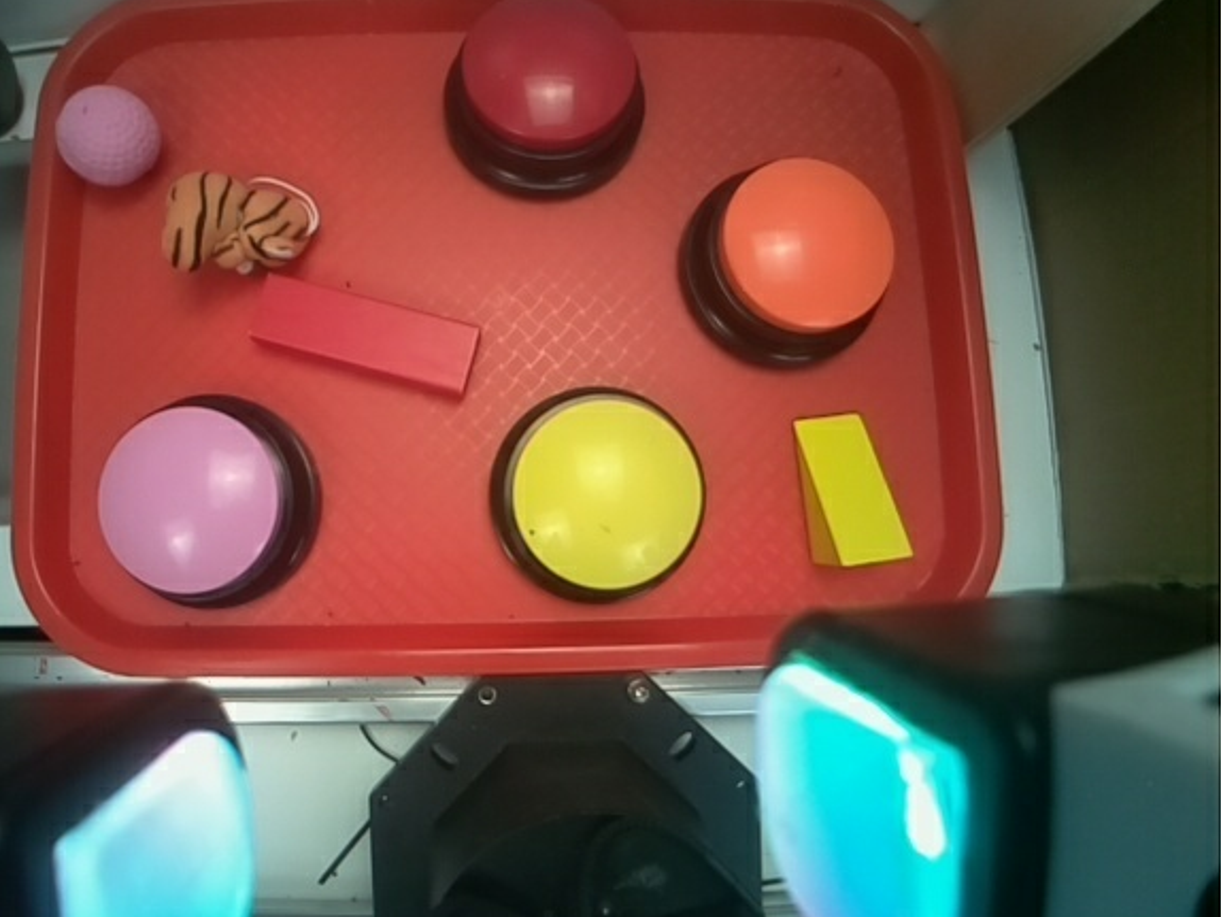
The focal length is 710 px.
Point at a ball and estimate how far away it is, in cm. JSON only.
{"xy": [109, 135], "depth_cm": 26.6}
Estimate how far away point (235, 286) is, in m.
0.295
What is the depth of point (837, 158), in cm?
30.6
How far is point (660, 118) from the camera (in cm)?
30.5
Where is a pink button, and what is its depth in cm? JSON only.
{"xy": [196, 501], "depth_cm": 25.7}
